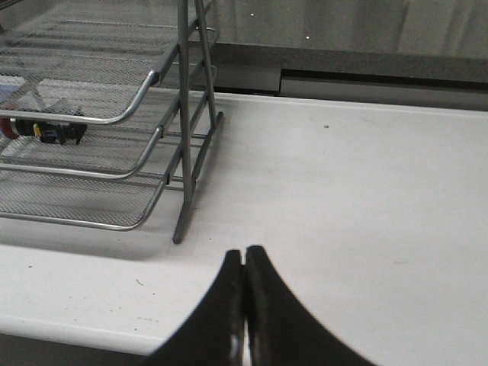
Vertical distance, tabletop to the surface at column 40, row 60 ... 15.3 centimeters.
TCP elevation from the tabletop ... 22.8 centimeters.
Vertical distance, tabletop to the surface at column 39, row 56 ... 15.2 centimeters.
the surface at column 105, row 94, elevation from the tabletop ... 16.1 centimeters.
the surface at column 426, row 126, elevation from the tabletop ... 0.0 centimeters.
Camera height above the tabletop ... 32.7 centimeters.
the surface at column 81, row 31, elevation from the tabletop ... 15.2 centimeters.
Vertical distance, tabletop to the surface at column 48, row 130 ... 11.7 centimeters.
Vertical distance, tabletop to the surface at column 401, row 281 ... 0.0 centimeters.
